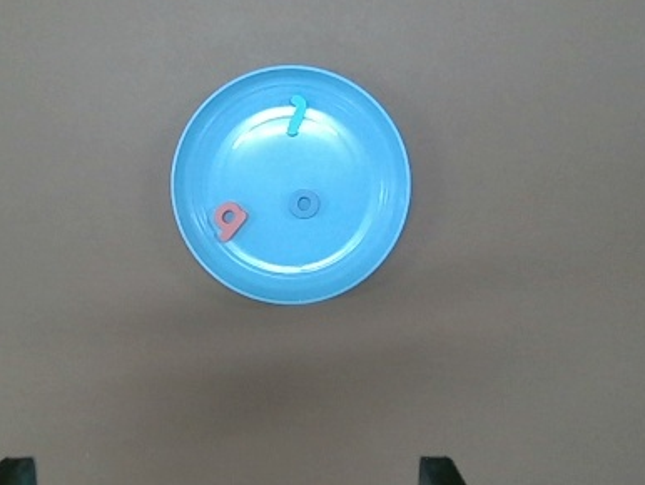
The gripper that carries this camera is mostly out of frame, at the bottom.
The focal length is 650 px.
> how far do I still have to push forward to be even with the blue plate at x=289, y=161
396 millimeters.
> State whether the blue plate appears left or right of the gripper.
Right.
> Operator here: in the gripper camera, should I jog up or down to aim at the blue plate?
Up.
